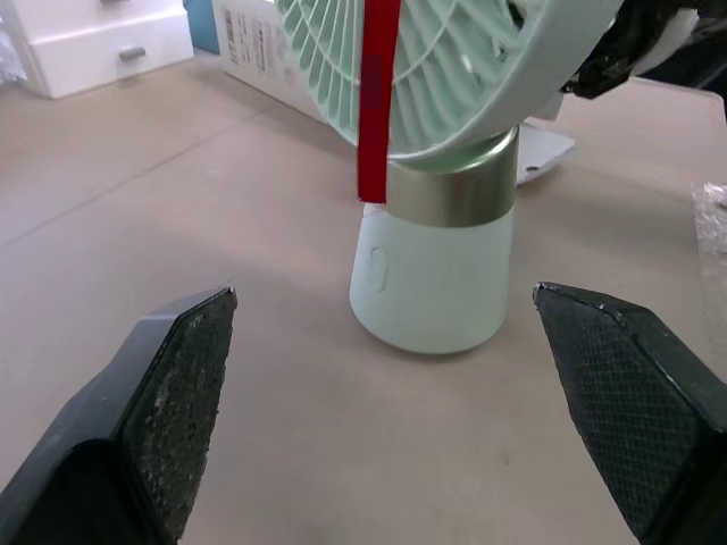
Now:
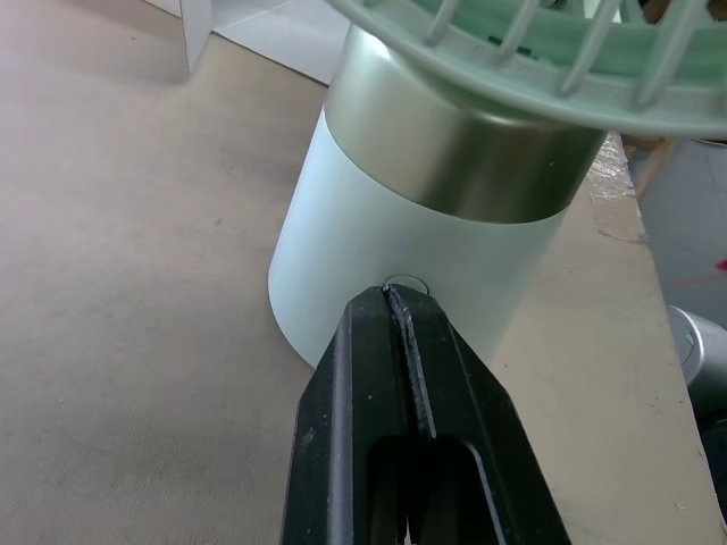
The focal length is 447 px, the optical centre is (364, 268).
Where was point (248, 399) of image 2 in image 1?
[375, 368]
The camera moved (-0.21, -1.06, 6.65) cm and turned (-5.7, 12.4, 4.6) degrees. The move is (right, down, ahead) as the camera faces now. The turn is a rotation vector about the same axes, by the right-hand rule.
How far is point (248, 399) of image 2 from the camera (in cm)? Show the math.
Same point in image 1: (375, 368)
Lens distortion: small
Without the rotation = (375, 368) rotated by (5.7, -12.4, -4.6) degrees = (284, 326)
Disparity in y = 326 - 399 = -73 px
Pixels from centre = 326 - 268 = 58 px
Depth = (focal length · move down - pixels from centre · move ahead) / disparity = (447 · (-1.06) - 58 · 6.65) / (-73) = (-473.82 - 385.7) / (-73) = -859.52 / (-73) = 11.8 cm
